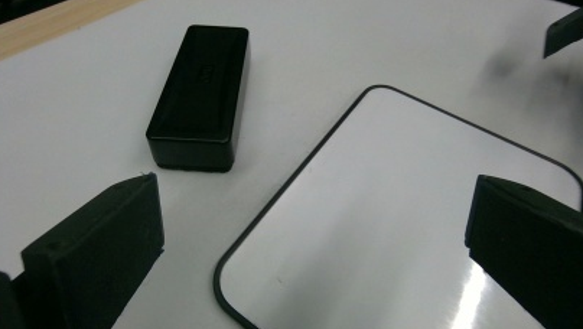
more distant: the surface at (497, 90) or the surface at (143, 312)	surface at (497, 90)
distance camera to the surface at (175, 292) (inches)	6
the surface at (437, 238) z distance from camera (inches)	7
